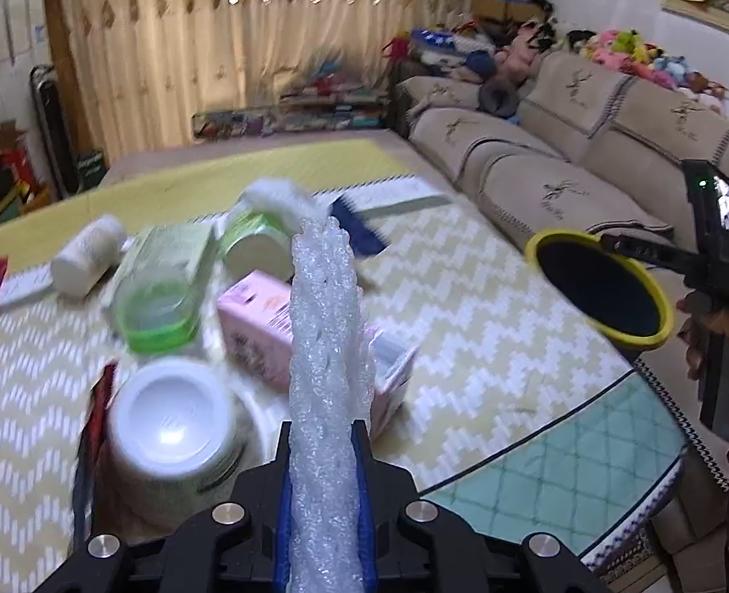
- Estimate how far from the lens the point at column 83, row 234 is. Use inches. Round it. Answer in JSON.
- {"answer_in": 12}
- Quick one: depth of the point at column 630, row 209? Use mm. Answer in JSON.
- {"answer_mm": 1186}
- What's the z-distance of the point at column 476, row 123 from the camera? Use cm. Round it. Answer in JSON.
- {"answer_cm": 176}
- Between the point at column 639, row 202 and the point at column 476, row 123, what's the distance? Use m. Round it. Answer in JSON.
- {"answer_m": 0.84}
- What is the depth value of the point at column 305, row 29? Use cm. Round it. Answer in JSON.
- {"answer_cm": 238}
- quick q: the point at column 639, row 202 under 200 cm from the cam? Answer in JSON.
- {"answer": true}
